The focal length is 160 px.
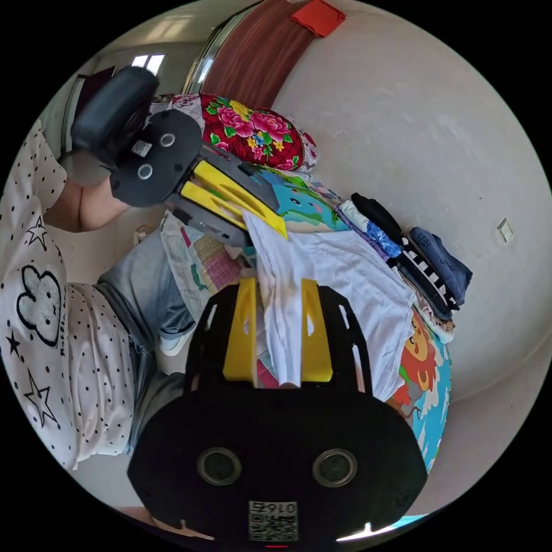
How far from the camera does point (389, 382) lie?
329mm

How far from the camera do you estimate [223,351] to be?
0.220 feet

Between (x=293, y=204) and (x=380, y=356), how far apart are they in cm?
76.7

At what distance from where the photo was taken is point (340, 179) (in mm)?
1300

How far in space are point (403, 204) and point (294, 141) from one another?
1.060 m

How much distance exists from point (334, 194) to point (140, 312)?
169.6 cm

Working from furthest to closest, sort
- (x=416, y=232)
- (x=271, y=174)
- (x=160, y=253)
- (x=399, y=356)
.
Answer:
(x=271, y=174)
(x=416, y=232)
(x=160, y=253)
(x=399, y=356)

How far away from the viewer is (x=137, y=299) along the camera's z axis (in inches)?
17.00

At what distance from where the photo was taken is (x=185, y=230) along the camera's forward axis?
1.623 ft

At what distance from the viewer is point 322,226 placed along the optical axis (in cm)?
77.1

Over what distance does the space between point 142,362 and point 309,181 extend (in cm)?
174.1

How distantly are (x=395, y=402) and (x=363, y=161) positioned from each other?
65.32 inches

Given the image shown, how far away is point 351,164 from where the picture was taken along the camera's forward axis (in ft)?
3.836

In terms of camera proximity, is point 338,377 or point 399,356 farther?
point 399,356

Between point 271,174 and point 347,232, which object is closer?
point 347,232

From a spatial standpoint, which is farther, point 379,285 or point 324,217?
point 324,217

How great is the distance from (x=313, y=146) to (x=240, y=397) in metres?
1.812

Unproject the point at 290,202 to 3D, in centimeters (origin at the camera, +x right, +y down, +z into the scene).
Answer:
(6.1, -40.9, 78.2)

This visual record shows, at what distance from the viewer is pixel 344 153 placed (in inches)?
45.60

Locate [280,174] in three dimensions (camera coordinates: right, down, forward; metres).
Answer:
(0.020, -0.803, 1.064)

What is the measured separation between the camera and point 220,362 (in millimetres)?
63

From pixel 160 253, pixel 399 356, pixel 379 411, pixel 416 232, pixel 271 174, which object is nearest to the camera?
pixel 379 411

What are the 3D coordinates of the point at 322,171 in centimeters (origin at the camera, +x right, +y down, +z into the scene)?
(45.2, -111.0, 138.3)
